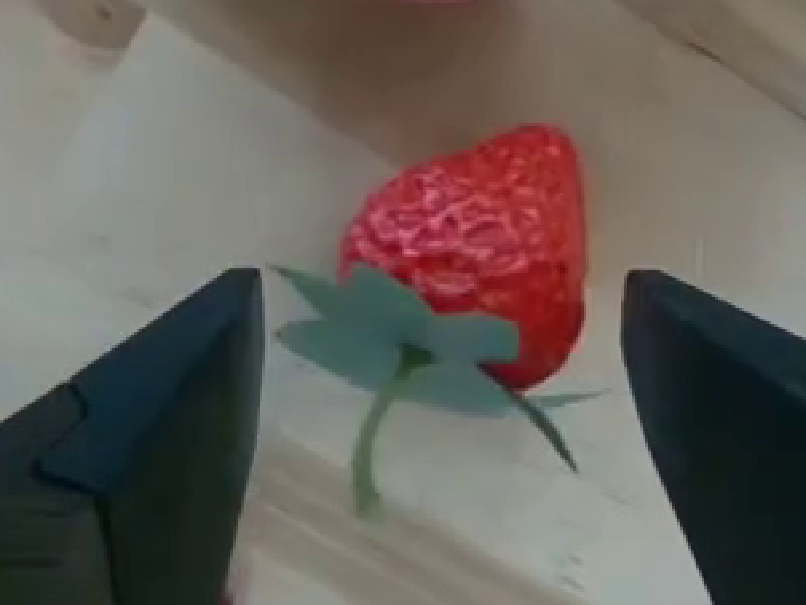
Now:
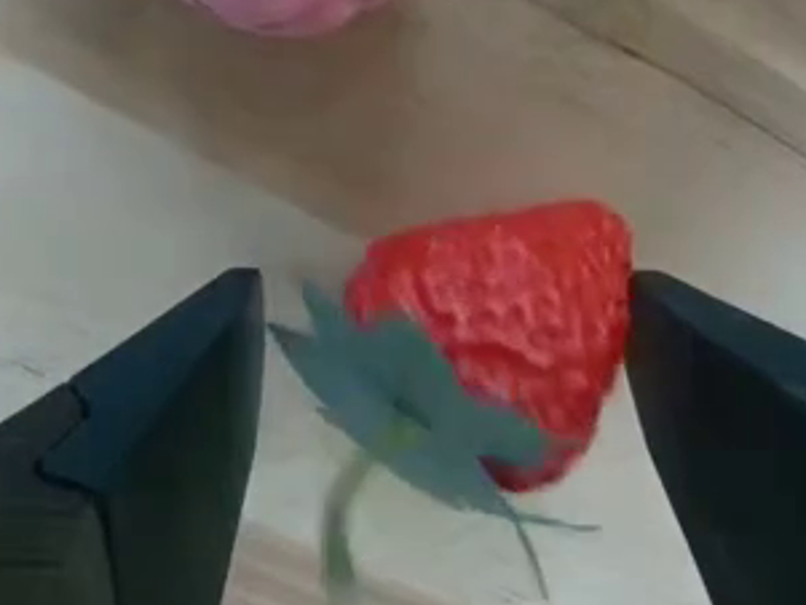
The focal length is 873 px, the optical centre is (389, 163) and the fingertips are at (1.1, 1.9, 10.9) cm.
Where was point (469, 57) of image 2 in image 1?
[560, 44]
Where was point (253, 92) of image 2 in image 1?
[371, 64]
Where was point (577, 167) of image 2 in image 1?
[649, 148]
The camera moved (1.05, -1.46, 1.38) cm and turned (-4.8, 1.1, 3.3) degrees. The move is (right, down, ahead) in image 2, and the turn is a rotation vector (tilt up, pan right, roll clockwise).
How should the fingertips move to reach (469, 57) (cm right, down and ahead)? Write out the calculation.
Same point in image 1: (560, 44)
Lens distortion: small
Corrected for the turn = (560, 44) rotated by (4.8, -1.1, -3.3) degrees = (536, -40)
Parallax in y = -40 - 57 = -97 px
Pixels from centre = -40 - 163 = -203 px
Depth = (focal length * move down - pixels from centre * move ahead) / parallax = (873 * (-1.46) - (-203) * 1.38) / (-97) = (-1274.58 - (-280.14)) / (-97) = -994.44 / (-97) = 10.3 cm
Right of the camera = (x - centre x) * depth / focal length = (469 - 389) * 10.3 / 873 = 0.9 cm
Down from the camera = (y - centre y) * depth / focal length = (57 - 163) * 10.3 / 873 = -1.3 cm
From the fingertips = (right, down, depth) - fingertips = (0.9, -1.3, 10.3) - (1.1, 1.9, 10.9) = (-0.2, -3.2, -0.6) cm
Between the fingers? no
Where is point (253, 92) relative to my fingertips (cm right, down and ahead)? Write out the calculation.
Same point in image 1: (371, 64)
Lens distortion: small
Corrected for the turn = (371, 64) rotated by (4.8, -1.1, -3.3) degrees = (346, -9)
Parallax in y = -9 - 92 = -101 px
Pixels from centre = -9 - 163 = -172 px
Depth = (focal length * move down - pixels from centre * move ahead) / parallax = (873 * (-1.46) - (-172) * 1.38) / (-101) = (-1274.58 - (-237.36)) / (-101) = -1037.22 / (-101) = 10.3 cm
Right of the camera = (x - centre x) * depth / focal length = (253 - 389) * 10.3 / 873 = -1.6 cm
Down from the camera = (y - centre y) * depth / focal length = (92 - 163) * 10.3 / 873 = -0.8 cm
From the fingertips = (right, down, depth) - fingertips = (-1.6, -0.8, 10.3) - (1.1, 1.9, 10.9) = (-2.7, -2.7, -0.6) cm
Between the fingers? no
